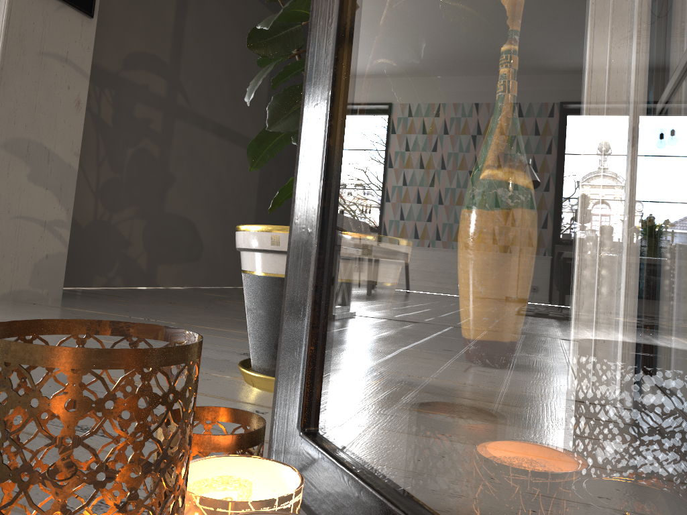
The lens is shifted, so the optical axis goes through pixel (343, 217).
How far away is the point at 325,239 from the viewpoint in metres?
0.57

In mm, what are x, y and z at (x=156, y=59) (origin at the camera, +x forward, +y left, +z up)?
(3583, 1128, 952)

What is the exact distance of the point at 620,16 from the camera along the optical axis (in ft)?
0.95

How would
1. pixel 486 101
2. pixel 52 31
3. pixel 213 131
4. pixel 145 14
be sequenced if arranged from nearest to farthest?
pixel 486 101
pixel 52 31
pixel 145 14
pixel 213 131

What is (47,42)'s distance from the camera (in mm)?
2303

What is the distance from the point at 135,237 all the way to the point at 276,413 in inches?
122

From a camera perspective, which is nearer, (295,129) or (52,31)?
(295,129)

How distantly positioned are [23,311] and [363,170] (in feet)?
5.80

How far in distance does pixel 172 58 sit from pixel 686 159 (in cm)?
381

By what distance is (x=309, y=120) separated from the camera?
628mm

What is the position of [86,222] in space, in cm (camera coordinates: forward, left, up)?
(312, 135, -3)

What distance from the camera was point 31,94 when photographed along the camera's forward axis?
7.37ft

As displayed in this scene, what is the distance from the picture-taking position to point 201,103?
13.3ft

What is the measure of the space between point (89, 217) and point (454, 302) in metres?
3.10

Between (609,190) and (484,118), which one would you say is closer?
(609,190)

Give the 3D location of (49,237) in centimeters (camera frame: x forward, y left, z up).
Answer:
(236, 117, -8)

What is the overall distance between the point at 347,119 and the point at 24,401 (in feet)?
1.25

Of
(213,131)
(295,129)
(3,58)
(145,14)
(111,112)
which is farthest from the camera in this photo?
(213,131)

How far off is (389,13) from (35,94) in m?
2.15

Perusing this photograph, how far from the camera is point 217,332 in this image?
1.80 m

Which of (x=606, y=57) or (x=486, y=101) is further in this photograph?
(x=486, y=101)

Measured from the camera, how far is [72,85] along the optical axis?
95.6 inches

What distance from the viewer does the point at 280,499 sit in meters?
0.34
